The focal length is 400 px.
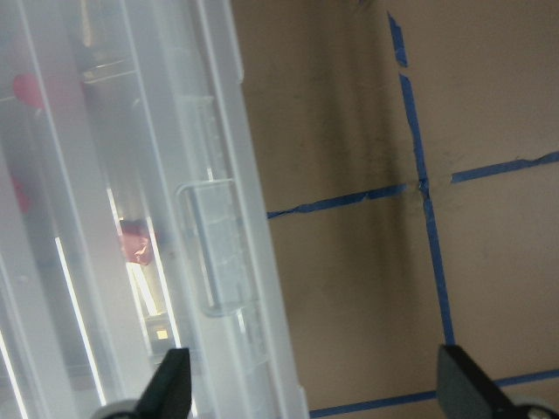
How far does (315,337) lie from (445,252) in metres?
0.166

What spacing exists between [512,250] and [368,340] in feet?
0.584

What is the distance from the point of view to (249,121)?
0.411 m

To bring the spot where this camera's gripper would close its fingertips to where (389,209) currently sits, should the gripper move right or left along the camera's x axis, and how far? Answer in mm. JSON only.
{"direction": "right", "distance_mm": 97}

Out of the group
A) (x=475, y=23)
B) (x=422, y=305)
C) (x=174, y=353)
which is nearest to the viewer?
(x=174, y=353)

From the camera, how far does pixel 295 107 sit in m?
0.407

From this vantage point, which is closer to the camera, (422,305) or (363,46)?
(363,46)

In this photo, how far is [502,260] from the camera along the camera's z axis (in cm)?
42.1

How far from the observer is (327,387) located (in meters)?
0.452

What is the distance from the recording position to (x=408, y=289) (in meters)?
0.430

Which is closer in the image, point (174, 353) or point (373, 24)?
point (174, 353)

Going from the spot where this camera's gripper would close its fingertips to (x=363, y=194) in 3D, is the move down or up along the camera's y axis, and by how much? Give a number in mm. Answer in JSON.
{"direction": "up", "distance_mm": 73}

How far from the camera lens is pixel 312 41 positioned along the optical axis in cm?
39.6

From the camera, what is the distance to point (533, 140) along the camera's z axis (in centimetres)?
40.1

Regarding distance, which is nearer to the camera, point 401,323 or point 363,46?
point 363,46

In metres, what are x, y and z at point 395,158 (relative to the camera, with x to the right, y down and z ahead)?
(0.112, -0.049, 0.410)

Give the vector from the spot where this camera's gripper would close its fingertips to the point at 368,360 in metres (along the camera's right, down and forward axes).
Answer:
(0.081, 0.110, 0.285)

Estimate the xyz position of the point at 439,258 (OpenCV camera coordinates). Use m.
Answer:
(0.163, 0.055, 0.424)

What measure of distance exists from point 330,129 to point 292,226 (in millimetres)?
108

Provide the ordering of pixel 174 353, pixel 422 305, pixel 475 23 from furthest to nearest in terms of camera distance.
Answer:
pixel 422 305
pixel 475 23
pixel 174 353

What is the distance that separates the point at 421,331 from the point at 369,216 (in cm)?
14.0

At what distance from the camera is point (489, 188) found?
16.16 inches

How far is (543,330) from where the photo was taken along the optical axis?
431 mm

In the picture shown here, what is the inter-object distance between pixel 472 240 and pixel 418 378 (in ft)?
0.538

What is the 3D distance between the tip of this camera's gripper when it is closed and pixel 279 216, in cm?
27.1

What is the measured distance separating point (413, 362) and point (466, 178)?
208 mm

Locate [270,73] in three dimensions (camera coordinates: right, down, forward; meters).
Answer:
(-0.014, -0.133, 0.403)
